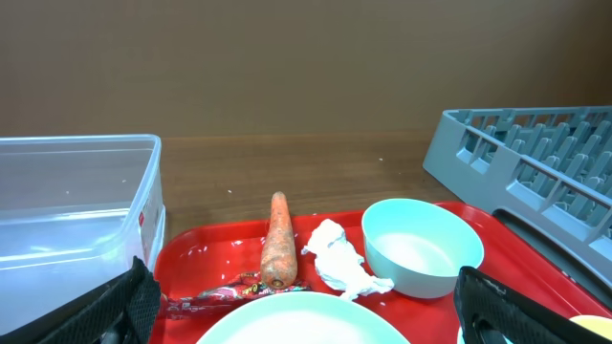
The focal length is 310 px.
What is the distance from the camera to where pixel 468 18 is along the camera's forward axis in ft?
2.01

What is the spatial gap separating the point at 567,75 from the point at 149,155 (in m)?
0.93

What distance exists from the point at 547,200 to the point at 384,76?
37.5 cm

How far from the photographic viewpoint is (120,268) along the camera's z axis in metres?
0.21

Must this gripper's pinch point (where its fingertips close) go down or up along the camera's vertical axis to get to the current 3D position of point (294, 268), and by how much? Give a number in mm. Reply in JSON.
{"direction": "down", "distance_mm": 55}

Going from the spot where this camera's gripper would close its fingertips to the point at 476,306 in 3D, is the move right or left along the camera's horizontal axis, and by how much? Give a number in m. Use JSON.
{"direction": "right", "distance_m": 0.047}

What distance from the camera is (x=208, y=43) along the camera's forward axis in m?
0.52

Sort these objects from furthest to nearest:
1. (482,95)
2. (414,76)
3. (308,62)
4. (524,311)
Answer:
(482,95) → (414,76) → (308,62) → (524,311)

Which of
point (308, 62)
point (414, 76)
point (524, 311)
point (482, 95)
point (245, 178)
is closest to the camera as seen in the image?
point (524, 311)

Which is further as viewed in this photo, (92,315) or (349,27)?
(349,27)

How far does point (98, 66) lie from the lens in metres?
0.49

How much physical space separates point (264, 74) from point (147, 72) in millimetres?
195

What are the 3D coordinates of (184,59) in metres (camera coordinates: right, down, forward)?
(-0.206, -0.191, 0.520)

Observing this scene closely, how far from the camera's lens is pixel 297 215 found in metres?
0.40

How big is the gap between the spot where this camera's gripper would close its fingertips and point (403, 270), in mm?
208

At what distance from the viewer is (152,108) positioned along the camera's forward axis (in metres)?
0.54

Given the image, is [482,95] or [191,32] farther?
[482,95]

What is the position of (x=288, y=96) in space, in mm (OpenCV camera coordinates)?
(-35, -148, 597)

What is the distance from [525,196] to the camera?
1.240 feet

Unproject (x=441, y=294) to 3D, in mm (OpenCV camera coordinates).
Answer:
(125, 113, 286)

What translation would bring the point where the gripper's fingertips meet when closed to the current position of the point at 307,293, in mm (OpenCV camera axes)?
(2, 71, 174)

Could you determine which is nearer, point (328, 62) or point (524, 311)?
point (524, 311)

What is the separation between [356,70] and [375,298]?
1.467 ft

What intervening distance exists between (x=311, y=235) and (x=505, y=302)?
0.880 ft

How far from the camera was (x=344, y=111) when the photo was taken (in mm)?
644

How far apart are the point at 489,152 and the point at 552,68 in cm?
47.8

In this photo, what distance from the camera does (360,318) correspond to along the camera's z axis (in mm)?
257
